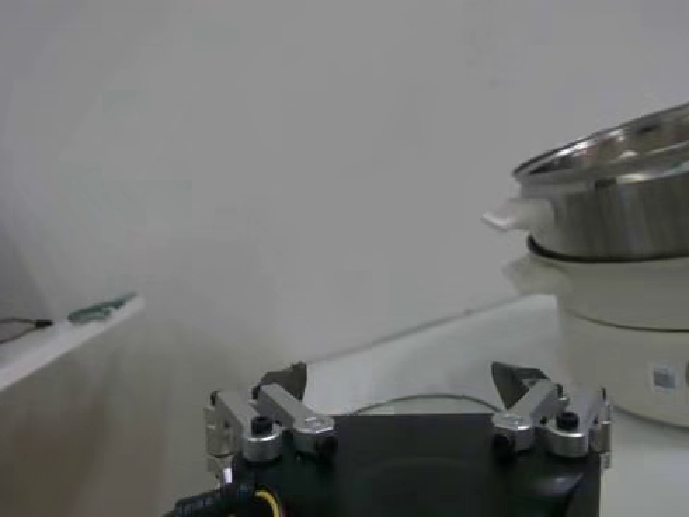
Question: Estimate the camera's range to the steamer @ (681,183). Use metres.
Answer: about 0.274 metres

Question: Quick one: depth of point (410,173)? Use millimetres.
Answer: about 695 millimetres

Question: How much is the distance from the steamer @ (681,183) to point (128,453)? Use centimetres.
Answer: about 92.0 centimetres

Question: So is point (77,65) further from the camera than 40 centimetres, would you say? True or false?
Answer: true

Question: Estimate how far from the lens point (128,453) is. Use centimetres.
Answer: about 84.8 centimetres

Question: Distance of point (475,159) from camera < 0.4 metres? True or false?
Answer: false

